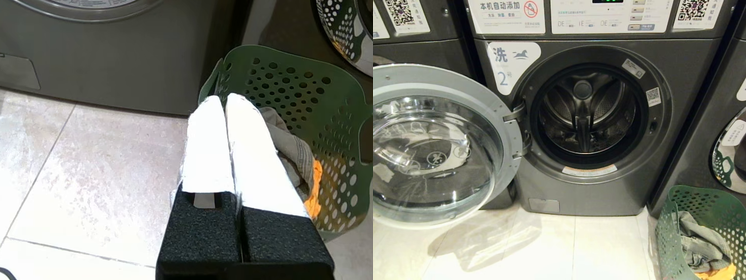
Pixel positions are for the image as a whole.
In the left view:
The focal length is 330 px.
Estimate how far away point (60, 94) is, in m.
0.909
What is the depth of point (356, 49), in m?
0.638
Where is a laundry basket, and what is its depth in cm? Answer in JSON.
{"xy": [358, 103], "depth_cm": 64.5}
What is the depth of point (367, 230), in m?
0.791
